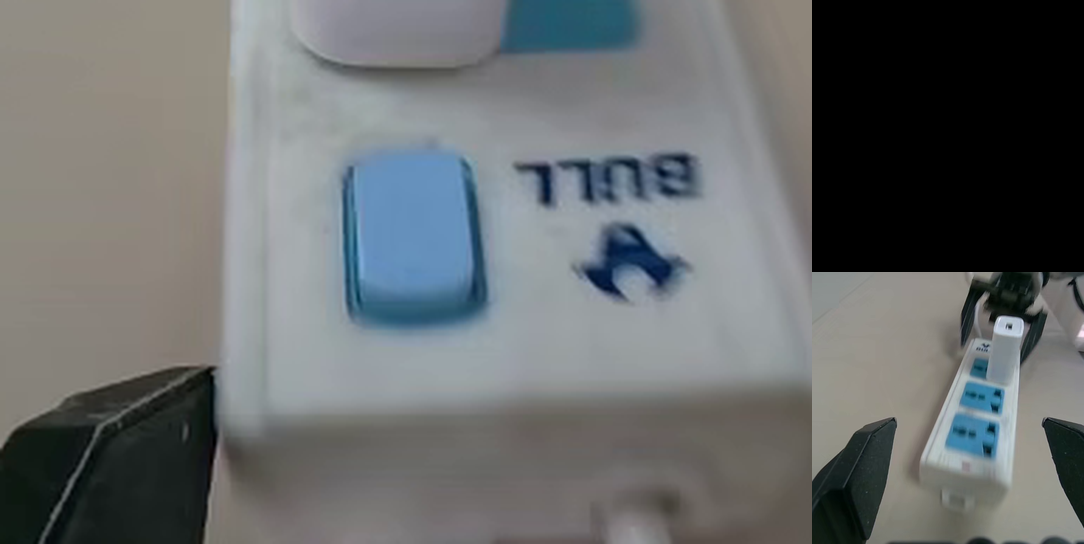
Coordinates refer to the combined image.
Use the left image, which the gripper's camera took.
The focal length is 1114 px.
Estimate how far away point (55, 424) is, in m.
0.076
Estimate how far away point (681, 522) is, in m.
0.114
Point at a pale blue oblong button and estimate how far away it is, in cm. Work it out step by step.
Location: (409, 234)
Edge pixels: (343, 238), (479, 238)
Apparent size = 479 − 343 = 136 px
Physical size ≈ 1.3 cm
Depth = focal length × physical size ÷ apparent size = 1114 × 1.3 ÷ 136 = 10.6 cm
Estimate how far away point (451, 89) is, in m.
0.118
